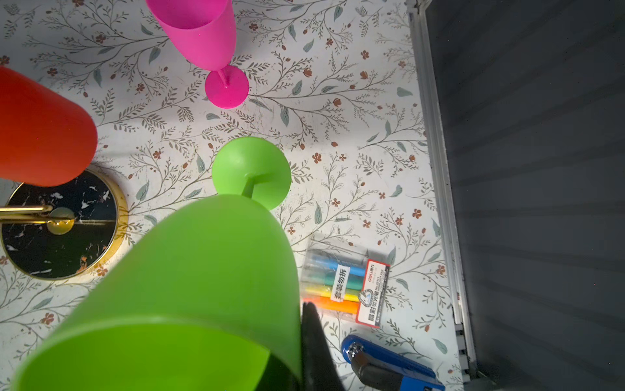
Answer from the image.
distance camera point (490, 358)
I need it in millimeters. Format: JSON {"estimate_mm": 378}
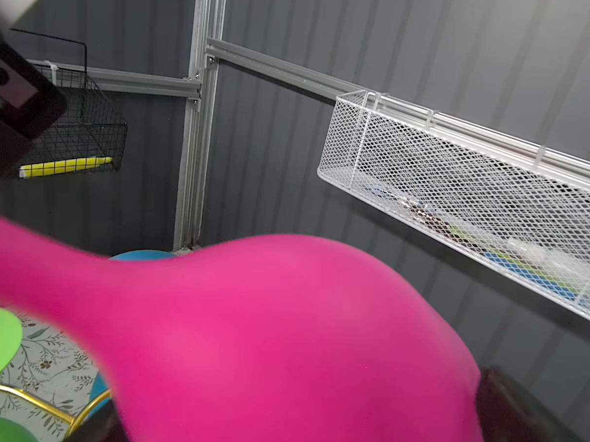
distance camera point (211, 162)
I need it in millimeters. Format: JSON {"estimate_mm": 831}
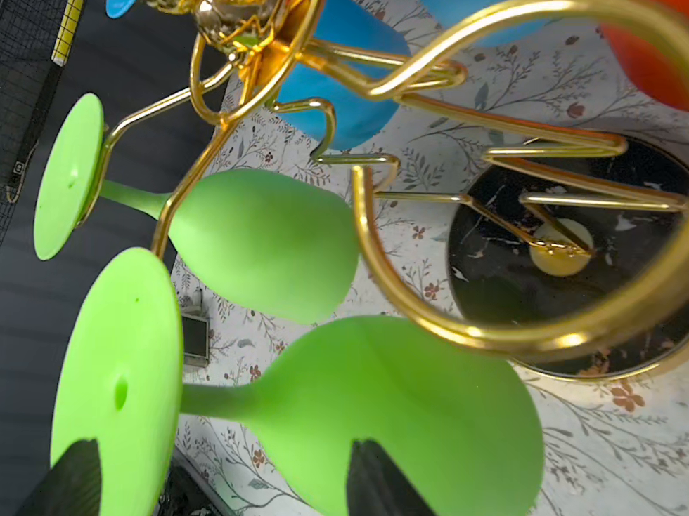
distance camera point (425, 466)
I need it in millimeters. Format: JSON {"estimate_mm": 176}
